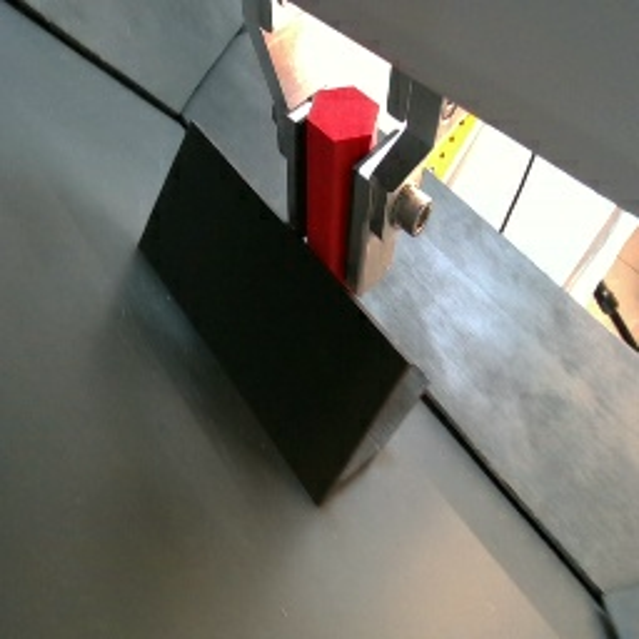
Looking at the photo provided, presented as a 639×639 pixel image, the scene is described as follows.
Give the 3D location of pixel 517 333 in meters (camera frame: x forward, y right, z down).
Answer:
(0.382, 0.202, 0.008)

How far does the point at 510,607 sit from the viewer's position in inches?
7.03

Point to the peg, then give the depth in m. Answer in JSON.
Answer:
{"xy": [338, 175], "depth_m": 0.121}

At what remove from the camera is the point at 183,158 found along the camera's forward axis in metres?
0.166

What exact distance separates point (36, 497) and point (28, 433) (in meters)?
0.013

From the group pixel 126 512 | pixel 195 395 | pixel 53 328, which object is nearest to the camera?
pixel 126 512

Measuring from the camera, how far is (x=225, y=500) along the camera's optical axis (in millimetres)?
106

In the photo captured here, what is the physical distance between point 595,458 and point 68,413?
0.391 m

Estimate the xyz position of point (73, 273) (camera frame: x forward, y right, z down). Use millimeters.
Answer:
(130, -80, -12)

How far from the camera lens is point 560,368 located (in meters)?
0.369

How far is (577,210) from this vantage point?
1.552 feet

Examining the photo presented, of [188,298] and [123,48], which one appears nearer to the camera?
[188,298]

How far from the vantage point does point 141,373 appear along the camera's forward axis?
119 mm

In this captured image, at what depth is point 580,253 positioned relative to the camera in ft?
1.501

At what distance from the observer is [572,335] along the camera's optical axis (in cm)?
38.9

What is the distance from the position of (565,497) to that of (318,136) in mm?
319

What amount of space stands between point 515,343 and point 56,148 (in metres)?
0.381

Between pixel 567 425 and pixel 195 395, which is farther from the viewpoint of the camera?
pixel 567 425
